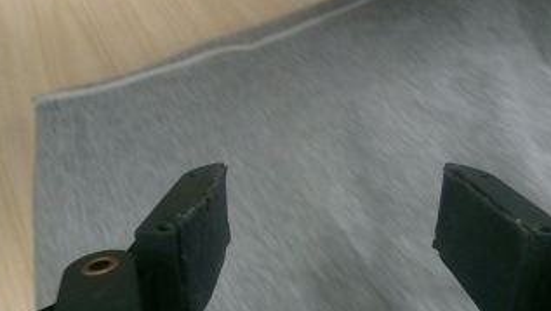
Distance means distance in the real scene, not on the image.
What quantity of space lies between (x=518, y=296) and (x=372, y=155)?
107 mm

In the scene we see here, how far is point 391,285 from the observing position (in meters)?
0.138

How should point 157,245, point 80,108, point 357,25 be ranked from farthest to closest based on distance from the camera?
1. point 357,25
2. point 80,108
3. point 157,245

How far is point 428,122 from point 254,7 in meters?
0.131

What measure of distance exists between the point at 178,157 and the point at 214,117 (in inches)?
1.10

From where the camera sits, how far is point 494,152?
166mm

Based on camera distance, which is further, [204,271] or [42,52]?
[42,52]

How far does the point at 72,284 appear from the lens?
62mm

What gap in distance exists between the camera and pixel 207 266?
83mm

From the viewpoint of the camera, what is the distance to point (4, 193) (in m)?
0.179

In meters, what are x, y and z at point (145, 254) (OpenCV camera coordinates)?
(-0.024, 0.018, 0.069)

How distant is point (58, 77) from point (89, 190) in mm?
83

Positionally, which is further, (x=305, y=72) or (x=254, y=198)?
(x=305, y=72)

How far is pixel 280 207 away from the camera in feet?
0.530

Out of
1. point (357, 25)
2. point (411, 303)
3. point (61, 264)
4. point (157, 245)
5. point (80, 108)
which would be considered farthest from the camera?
point (357, 25)

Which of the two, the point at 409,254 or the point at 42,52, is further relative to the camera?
the point at 42,52

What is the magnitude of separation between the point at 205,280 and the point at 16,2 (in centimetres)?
27.2

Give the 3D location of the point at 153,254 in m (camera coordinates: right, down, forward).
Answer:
(-0.022, 0.018, 0.069)

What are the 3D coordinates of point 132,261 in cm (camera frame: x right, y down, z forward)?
(-2.5, 1.9, 6.8)

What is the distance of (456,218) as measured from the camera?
90 mm

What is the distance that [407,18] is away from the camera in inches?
8.82

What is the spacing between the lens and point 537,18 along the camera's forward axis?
21.5cm

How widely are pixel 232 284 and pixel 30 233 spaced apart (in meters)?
0.092
